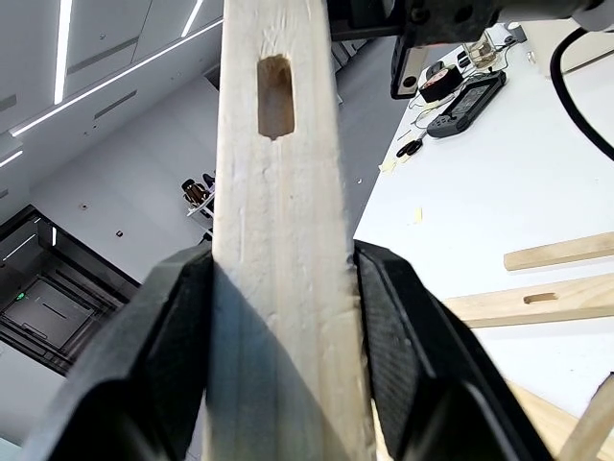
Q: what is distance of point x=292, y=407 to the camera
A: 6.9 cm
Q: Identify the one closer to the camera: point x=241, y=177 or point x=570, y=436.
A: Point x=241, y=177
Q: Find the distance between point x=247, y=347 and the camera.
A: 7.3 cm
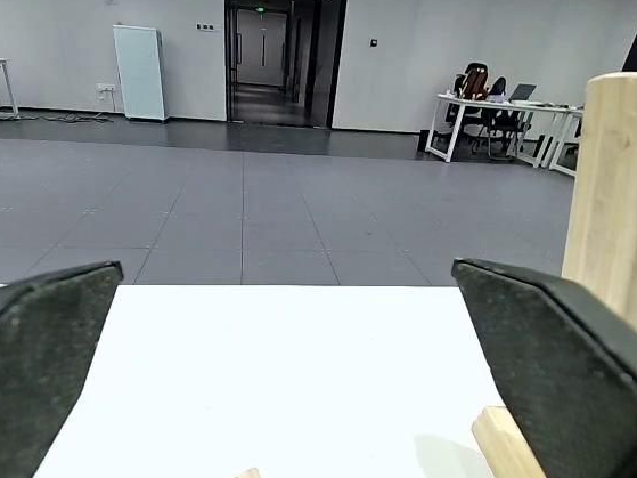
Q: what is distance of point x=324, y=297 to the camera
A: 36.2 cm
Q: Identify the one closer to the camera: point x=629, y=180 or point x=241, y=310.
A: Point x=629, y=180
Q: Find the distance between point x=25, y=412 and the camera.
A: 6.0 cm
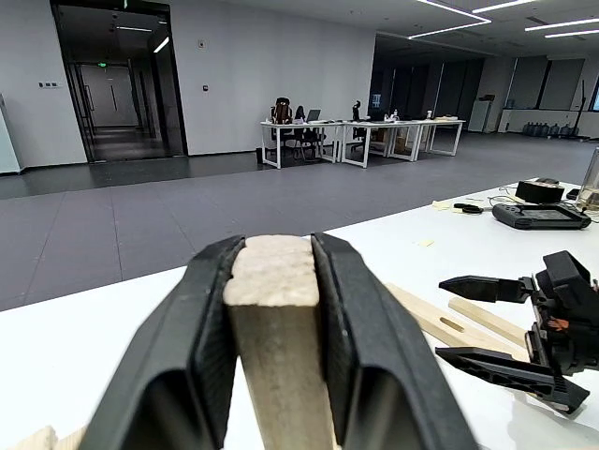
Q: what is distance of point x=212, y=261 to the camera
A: 7.6 cm
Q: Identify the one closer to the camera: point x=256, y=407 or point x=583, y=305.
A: Point x=256, y=407
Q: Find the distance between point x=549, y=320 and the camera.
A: 22.3 cm
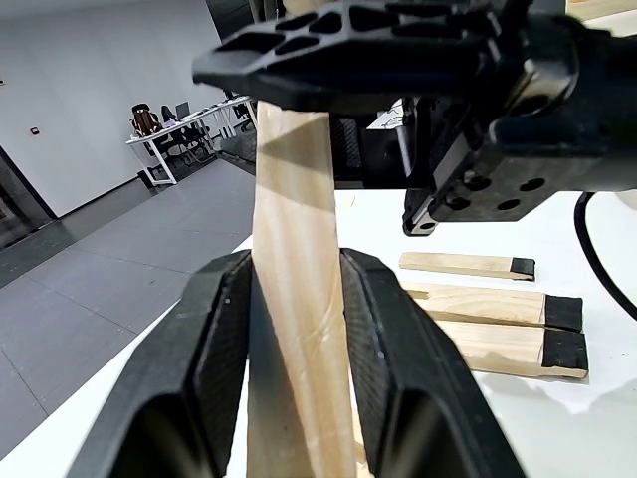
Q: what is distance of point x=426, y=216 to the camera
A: 13.3 cm
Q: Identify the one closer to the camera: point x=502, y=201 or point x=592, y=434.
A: Point x=502, y=201
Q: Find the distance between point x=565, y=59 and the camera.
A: 8.1 cm
